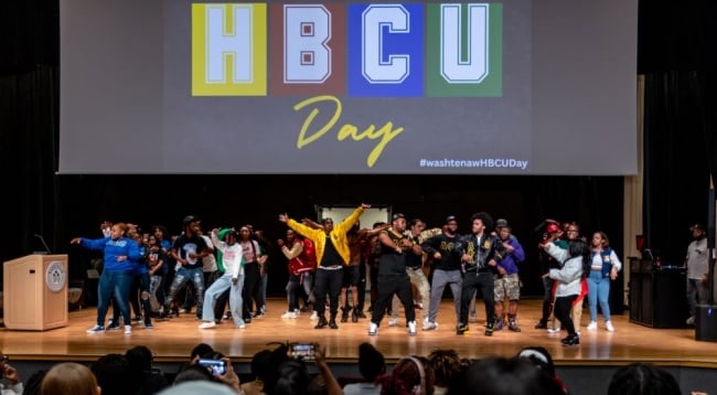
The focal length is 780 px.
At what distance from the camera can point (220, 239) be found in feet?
31.8

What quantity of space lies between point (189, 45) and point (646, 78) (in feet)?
25.3

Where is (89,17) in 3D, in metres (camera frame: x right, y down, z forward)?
(-2.65, -1.78, 7.70)

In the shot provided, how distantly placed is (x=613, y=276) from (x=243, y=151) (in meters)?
4.64

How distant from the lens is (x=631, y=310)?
1095 centimetres

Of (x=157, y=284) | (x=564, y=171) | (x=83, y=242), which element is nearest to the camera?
(x=564, y=171)

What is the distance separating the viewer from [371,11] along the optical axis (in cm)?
754

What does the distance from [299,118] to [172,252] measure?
11.8ft

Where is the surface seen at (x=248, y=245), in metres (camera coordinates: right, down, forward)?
(-1.43, 0.63, 10.18)

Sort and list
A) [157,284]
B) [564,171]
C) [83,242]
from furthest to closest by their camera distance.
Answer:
[157,284] → [83,242] → [564,171]

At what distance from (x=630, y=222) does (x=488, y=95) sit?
669 centimetres

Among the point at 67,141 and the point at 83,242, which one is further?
the point at 83,242

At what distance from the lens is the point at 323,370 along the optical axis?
357cm

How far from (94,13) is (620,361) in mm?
6032

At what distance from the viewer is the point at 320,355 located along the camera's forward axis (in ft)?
12.2

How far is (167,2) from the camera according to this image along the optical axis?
7.62 metres

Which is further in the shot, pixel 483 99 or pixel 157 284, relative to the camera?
pixel 157 284

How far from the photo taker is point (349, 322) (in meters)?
10.3

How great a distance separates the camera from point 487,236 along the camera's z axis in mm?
8602

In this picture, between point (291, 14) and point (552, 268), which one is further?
point (552, 268)

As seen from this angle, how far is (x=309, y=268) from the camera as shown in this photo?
11.0m

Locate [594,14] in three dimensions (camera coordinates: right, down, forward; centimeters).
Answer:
(228, -177, 755)

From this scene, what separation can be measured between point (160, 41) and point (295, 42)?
1330 millimetres
